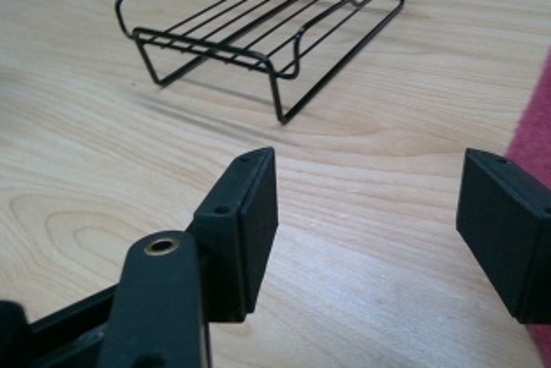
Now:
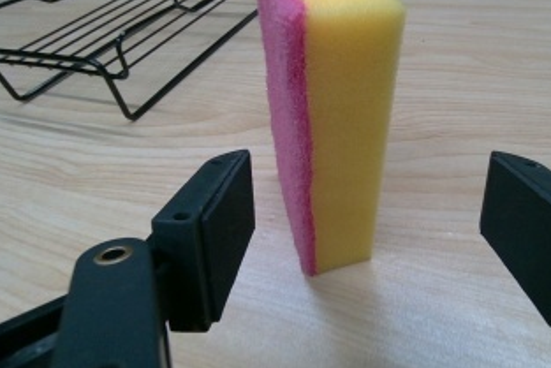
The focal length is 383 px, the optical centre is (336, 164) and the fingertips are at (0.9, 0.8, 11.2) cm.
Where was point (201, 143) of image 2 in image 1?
[369, 164]
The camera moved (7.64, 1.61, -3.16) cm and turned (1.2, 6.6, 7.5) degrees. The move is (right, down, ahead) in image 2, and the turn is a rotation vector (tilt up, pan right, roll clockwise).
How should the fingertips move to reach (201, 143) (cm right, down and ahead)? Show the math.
Match in image 1: (369, 164)
Lens distortion: small
With the camera's turn undone = (369, 164) rotated by (-1.2, -6.6, -7.5) degrees = (325, 171)
Disparity in x = 325 - 201 = 124 px
Pixels from centre = 325 - 336 = -11 px
Depth = (focal length * move right - pixels from centre * move ahead) / disparity = (383 * 7.64 - (-11) * (-3.16)) / 124 = (2926.12 - 34.76) / 124 = 2891.36 / 124 = 23.3 cm
Right of the camera = (x - centre x) * depth / focal length = (201 - 336) * 23.3 / 383 = -8.2 cm
Down from the camera = (y - centre y) * depth / focal length = (143 - 164) * 23.3 / 383 = -1.3 cm
From the fingertips = (right, down, depth) - fingertips = (-8.2, -1.3, 23.3) - (0.9, 0.8, 11.2) = (-9.1, -2.1, 12.1) cm
Would the fingertips close on that exact spot? no
